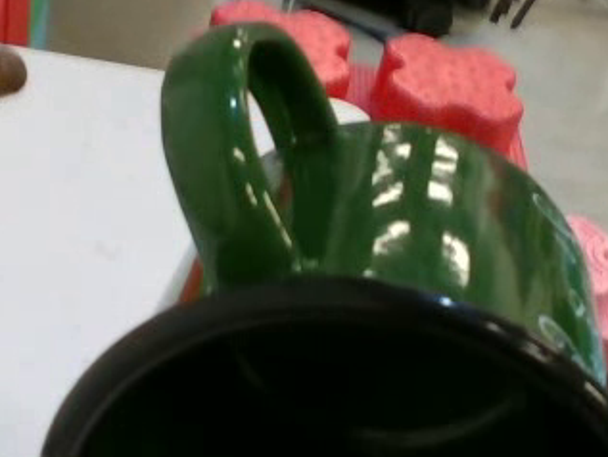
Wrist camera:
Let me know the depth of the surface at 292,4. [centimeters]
218.5
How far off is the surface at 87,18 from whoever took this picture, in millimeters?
2125
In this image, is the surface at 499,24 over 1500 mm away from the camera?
yes
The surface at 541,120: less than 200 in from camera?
yes
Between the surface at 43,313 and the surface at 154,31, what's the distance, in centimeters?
158.4
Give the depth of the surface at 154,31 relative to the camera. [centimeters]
213.8
